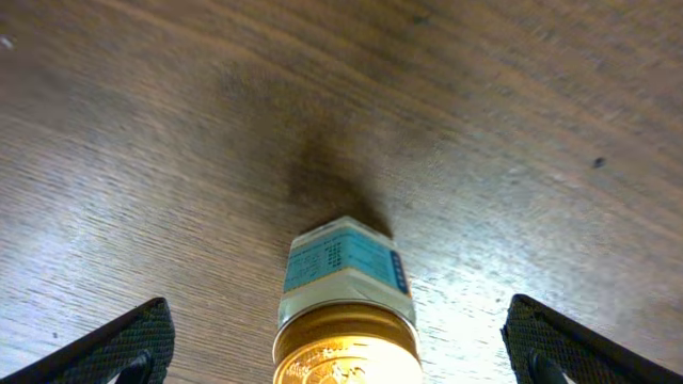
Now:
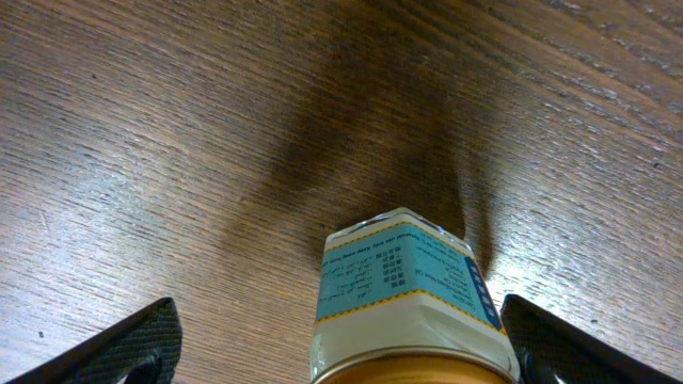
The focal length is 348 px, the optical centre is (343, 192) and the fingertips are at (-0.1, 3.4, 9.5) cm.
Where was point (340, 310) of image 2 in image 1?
[298, 284]
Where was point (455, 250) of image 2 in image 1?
[383, 245]
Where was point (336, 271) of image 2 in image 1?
[297, 261]
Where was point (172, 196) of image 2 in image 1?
[175, 213]
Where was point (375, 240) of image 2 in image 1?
[325, 239]
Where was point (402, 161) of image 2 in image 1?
[344, 184]
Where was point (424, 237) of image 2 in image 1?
[359, 236]
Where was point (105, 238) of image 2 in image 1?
[119, 248]
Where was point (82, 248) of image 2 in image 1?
[100, 256]
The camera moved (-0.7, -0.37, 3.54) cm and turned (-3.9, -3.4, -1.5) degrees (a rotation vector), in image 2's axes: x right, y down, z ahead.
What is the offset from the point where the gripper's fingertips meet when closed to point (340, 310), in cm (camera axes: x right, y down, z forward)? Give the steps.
In image 1: (298, 284)
Lens distortion: small
Without the rotation = (298, 284) rotated by (3.9, 3.4, 1.5) degrees = (317, 258)
Disparity in y = 258 - 310 = -52 px
Pixels from centre = 258 - 192 = 66 px
Depth = (focal length * move down - pixels from centre * move ahead) / disparity = (348 * (-0.37) - 66 * 3.54) / (-52) = (-128.76 - 233.64) / (-52) = -362.4 / (-52) = 7.0 cm
Right of the camera = (x - centre x) * depth / focal length = (340 - 343) * 7.0 / 348 = -0.1 cm
Down from the camera = (y - centre y) * depth / focal length = (310 - 192) * 7.0 / 348 = 2.4 cm
Offset = (right, down, depth) - fingertips = (-0.1, 2.4, 7.0) - (-0.1, 3.4, 9.5) = (0.0, -1.0, -2.5) cm
Between the fingers? no
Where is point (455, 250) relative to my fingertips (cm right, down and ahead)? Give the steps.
In image 1: (383, 245)
Lens distortion: small
Without the rotation = (383, 245) rotated by (3.9, 3.4, 1.5) degrees = (403, 223)
Disparity in x = 403 - 455 = -52 px
Pixels from centre = 403 - 343 = 60 px
Depth = (focal length * move right - pixels from centre * move ahead) / disparity = (348 * (-0.7) - 60 * 3.54) / (-52) = (-243.6 - 212.4) / (-52) = -456 / (-52) = 8.8 cm
Right of the camera = (x - centre x) * depth / focal length = (455 - 343) * 8.8 / 348 = 2.8 cm
Down from the camera = (y - centre y) * depth / focal length = (250 - 192) * 8.8 / 348 = 1.5 cm
Offset = (right, down, depth) - fingertips = (2.8, 1.5, 8.8) - (-0.1, 3.4, 9.5) = (2.9, -1.9, -0.7) cm
Between the fingers? no
